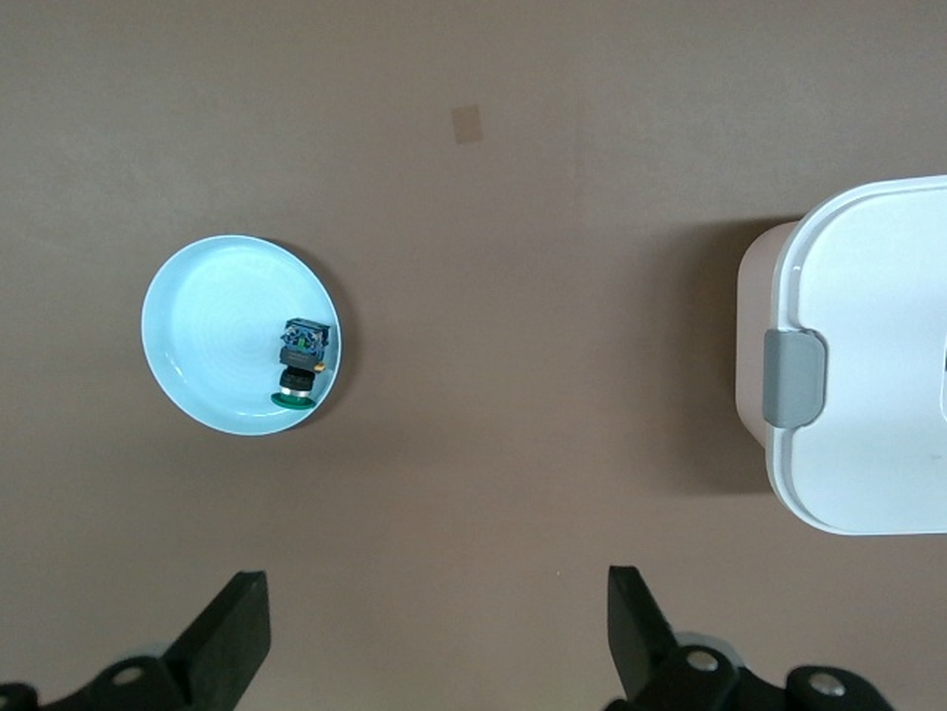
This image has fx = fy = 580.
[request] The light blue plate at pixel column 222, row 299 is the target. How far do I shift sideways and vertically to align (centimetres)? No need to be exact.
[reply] Left: 23 centimeters / up: 9 centimeters.
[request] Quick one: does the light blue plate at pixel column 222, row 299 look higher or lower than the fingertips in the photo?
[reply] Higher.
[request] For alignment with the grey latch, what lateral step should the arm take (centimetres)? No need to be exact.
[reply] Right: 21 centimeters.
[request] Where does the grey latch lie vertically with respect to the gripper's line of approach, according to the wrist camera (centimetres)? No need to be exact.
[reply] Up: 5 centimeters.
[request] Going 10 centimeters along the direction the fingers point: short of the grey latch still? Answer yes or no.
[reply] Yes.
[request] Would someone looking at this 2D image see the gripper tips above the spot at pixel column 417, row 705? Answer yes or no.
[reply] Yes.
